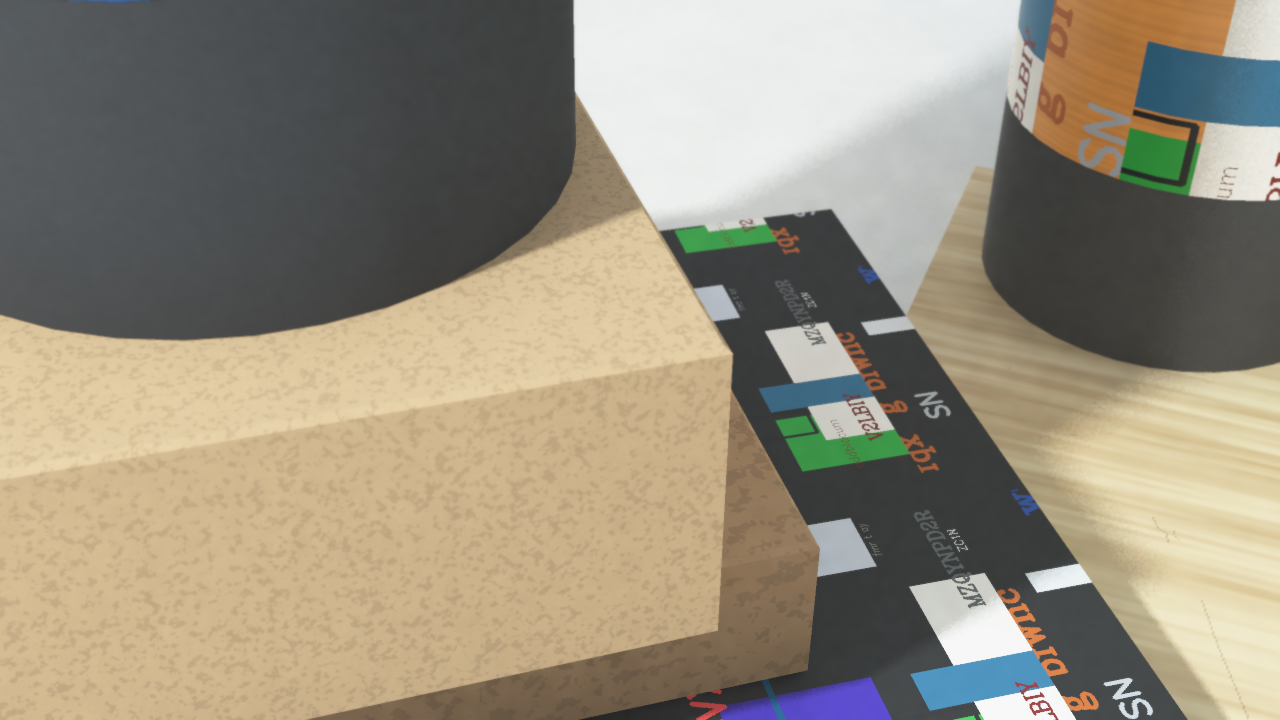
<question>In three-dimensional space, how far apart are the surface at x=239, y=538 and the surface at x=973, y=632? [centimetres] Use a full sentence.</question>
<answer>The real-world distance between the surface at x=239, y=538 and the surface at x=973, y=632 is approximately 11.7 cm.</answer>
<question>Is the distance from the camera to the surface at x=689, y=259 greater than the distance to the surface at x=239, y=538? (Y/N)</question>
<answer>Y</answer>
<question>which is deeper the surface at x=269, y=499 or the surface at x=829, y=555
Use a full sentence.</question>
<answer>Comparing the surface at x=829, y=555 and the surface at x=269, y=499, the more distant object is the surface at x=829, y=555.</answer>
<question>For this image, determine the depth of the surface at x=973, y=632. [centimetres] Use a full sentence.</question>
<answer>The surface at x=973, y=632 appears at a camera distance of 24.0 cm.</answer>
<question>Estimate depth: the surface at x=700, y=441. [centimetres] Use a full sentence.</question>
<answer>From the lens, the surface at x=700, y=441 is about 18.4 cm away.</answer>
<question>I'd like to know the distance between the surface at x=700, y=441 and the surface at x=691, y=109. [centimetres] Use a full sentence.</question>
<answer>The 3D distance between the surface at x=700, y=441 and the surface at x=691, y=109 comes to 24.6 cm.</answer>
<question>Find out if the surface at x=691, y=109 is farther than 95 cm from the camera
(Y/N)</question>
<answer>N</answer>
